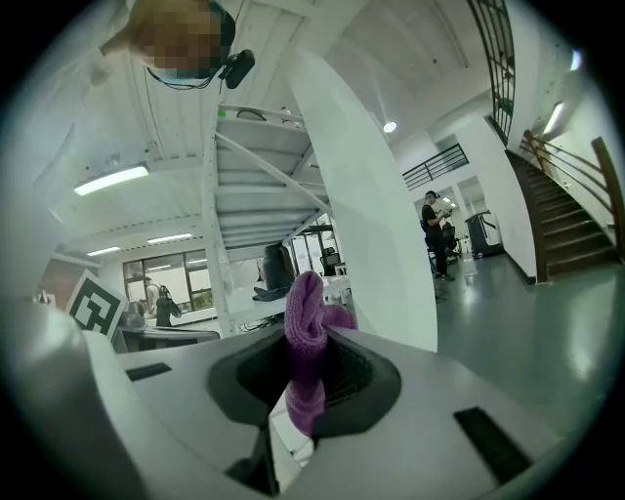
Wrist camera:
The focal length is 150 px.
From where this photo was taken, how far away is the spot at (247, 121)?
21.4 in
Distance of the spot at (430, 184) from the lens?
156.3 in
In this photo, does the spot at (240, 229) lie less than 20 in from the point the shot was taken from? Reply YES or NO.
NO
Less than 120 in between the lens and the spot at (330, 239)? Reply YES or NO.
NO
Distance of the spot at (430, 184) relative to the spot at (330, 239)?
163.8 in
